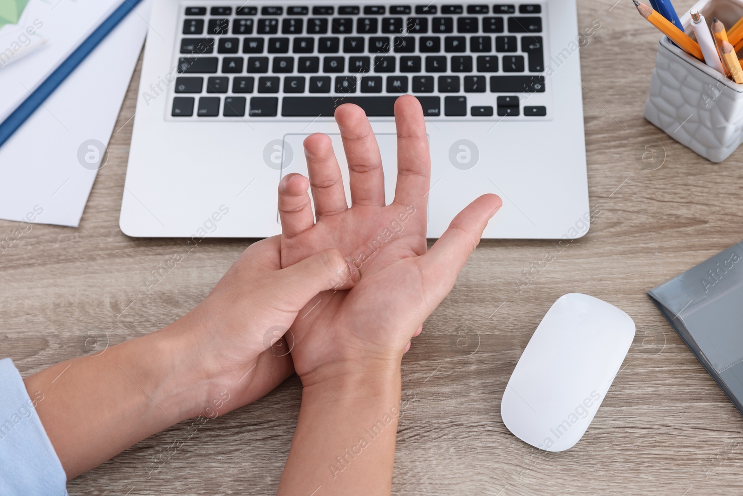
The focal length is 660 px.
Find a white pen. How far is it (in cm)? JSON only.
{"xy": [706, 41], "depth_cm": 42.3}
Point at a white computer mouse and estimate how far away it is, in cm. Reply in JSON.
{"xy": [566, 372], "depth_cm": 41.1}
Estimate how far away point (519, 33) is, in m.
0.520
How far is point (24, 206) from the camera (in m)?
0.517
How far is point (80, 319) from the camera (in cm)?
47.9
